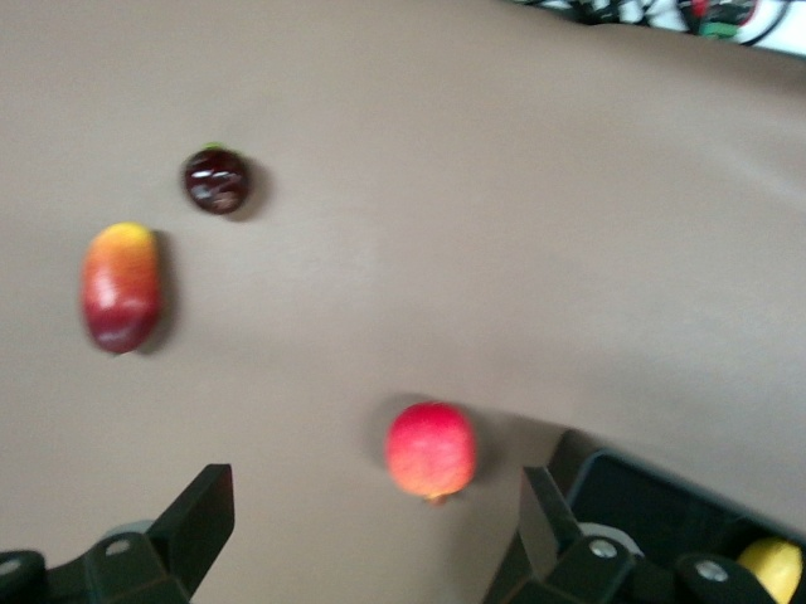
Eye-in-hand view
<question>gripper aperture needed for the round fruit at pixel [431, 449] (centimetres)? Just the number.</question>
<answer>7.8</answer>
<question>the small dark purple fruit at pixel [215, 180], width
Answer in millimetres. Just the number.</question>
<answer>58</answer>
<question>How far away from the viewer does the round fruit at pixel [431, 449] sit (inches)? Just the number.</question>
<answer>15.1</answer>
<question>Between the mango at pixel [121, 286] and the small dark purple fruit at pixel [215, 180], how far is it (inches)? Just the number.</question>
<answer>5.0</answer>
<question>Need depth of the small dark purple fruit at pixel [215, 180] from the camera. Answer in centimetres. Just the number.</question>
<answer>42.3</answer>
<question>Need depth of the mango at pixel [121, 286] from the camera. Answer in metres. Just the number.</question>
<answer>0.430</answer>
